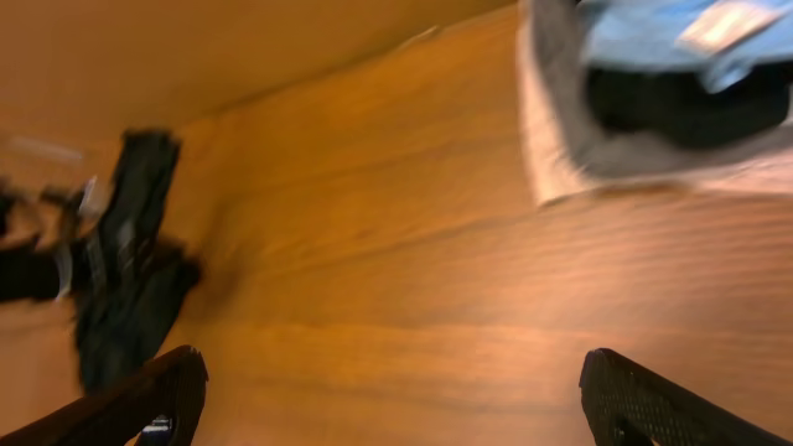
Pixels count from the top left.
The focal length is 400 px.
Q: I need to center on the little white tag. Shift left or right?
A: right
Q: Figure out the three-component gripper-frame offset to the blue fabric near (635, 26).
A: It needs 16.8 cm to the right, 8.0 cm up and 24.1 cm forward.
Q: Compute the up-down displacement of the little white tag from the gripper's pointing axis in the gripper frame.
A: Jog 8.1 cm up.
Q: How much more forward travel do the fingers need to be level with the little white tag?
A: The little white tag is 19.1 cm ahead.
